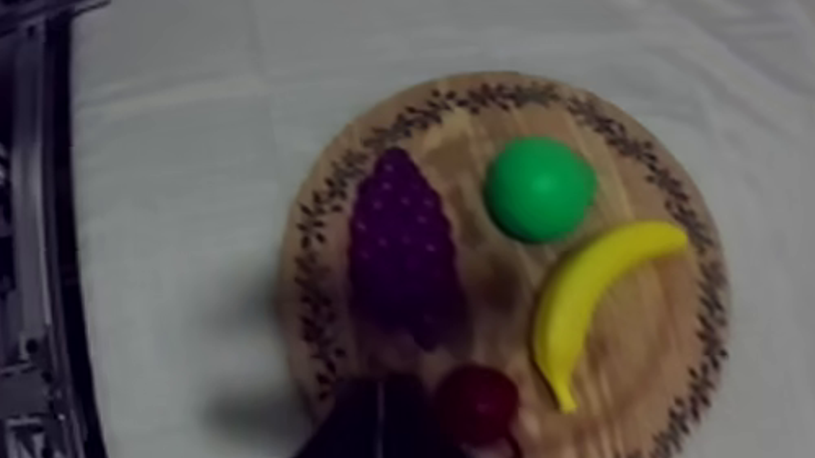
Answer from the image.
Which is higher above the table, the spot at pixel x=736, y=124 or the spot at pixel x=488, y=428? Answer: the spot at pixel x=488, y=428
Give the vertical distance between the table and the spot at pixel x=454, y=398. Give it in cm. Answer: 3.8 cm
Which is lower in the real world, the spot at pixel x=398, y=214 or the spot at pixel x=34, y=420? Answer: the spot at pixel x=34, y=420
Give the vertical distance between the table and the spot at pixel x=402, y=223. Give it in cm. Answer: 4.4 cm
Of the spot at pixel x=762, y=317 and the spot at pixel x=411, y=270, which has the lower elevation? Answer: the spot at pixel x=762, y=317
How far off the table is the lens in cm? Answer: 38.9 cm
